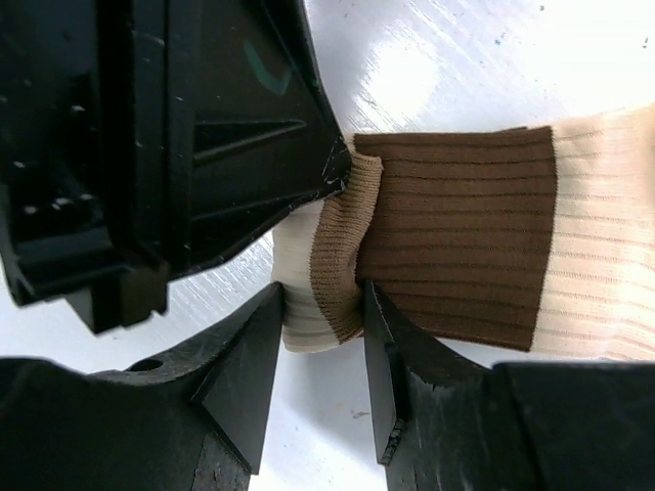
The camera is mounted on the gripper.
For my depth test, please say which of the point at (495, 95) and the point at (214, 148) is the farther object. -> The point at (495, 95)
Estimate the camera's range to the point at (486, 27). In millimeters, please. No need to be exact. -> 137 millimetres
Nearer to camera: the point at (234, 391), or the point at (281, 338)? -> The point at (234, 391)
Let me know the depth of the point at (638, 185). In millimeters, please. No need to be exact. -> 124 millimetres
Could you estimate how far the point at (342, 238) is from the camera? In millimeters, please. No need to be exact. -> 139 millimetres
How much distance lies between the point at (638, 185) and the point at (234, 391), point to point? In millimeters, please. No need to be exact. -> 131 millimetres
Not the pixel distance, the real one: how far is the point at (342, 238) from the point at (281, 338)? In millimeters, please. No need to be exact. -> 51 millimetres
